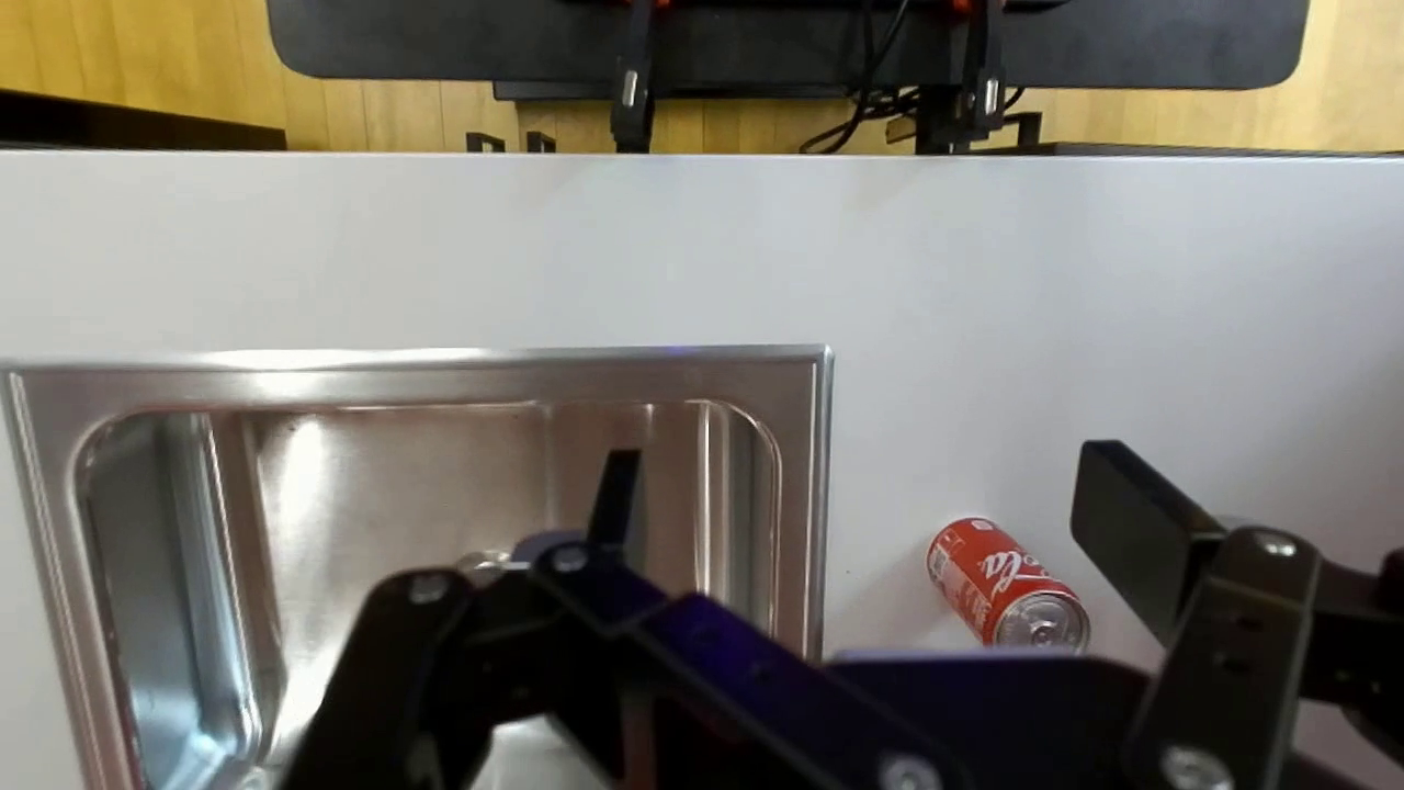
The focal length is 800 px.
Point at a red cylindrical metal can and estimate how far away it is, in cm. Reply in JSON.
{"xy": [1021, 610], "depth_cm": 42.8}
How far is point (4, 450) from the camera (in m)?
0.474
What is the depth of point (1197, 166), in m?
0.481
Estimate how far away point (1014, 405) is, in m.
0.509
